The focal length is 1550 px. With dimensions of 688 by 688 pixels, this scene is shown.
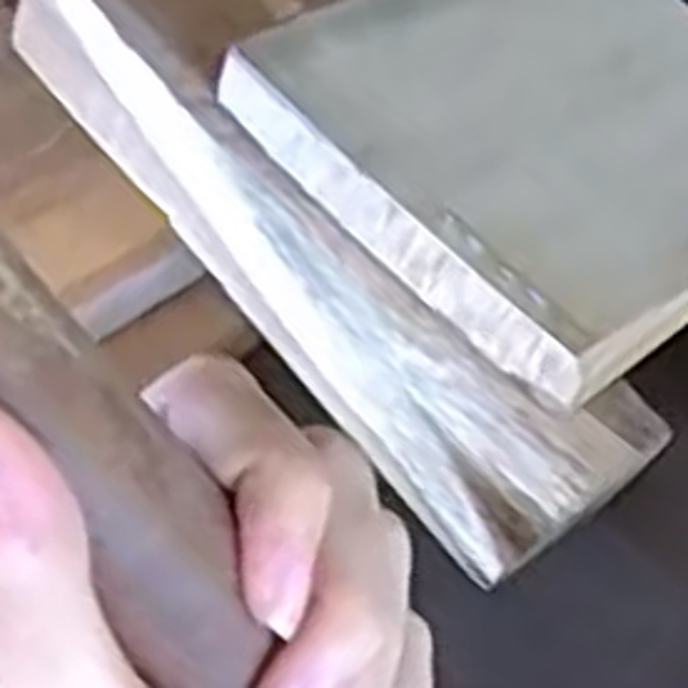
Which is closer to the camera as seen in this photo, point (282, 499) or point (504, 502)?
point (282, 499)

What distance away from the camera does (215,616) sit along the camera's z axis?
0.232 meters

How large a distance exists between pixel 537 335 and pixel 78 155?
0.189 meters

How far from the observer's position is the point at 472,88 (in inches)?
19.09

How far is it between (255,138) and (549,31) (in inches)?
4.49

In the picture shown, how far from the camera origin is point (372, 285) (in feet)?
1.506

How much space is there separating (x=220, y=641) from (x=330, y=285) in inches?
9.25

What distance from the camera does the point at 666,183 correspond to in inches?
19.07

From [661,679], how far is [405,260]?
0.463ft

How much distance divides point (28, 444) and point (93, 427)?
0.86 inches

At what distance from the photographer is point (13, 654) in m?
0.205

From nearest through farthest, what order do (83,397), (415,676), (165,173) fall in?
(83,397) → (415,676) → (165,173)

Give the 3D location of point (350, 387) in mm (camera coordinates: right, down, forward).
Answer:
(2, 13, 452)

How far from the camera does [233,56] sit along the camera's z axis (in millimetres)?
467

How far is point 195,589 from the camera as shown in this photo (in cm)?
22.8

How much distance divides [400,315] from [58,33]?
0.493 ft

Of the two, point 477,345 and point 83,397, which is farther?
point 477,345

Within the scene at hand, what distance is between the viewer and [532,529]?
0.433m

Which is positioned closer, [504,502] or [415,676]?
[415,676]

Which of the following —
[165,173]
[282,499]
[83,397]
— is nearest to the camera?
[83,397]

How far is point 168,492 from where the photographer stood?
0.221m

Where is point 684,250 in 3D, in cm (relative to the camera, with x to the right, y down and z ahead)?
(10.3, -2.9, 46.6)

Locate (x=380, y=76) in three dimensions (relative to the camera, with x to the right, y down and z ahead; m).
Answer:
(0.011, -0.080, 0.471)
